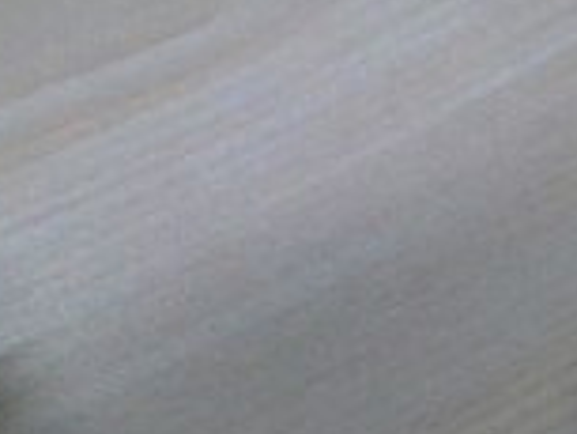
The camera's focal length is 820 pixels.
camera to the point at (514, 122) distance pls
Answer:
I'd estimate 120 mm.
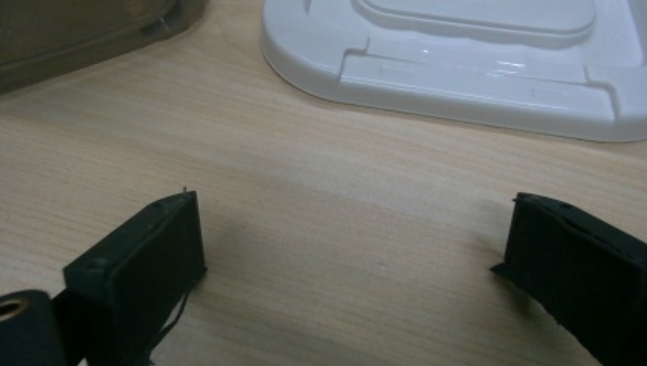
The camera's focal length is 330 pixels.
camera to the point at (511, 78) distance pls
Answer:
I'd estimate 118 mm.
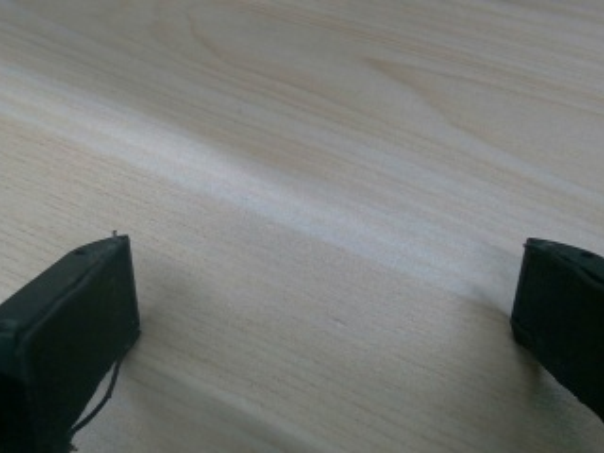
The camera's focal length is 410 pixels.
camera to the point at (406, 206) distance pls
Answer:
I'd estimate 114 mm.
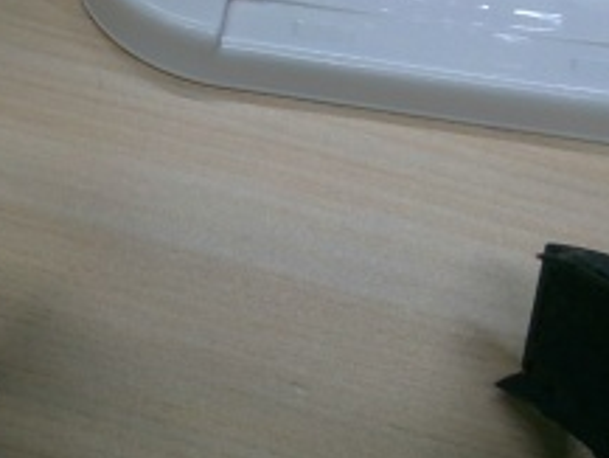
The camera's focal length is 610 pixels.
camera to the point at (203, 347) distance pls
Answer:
I'd estimate 100 mm.
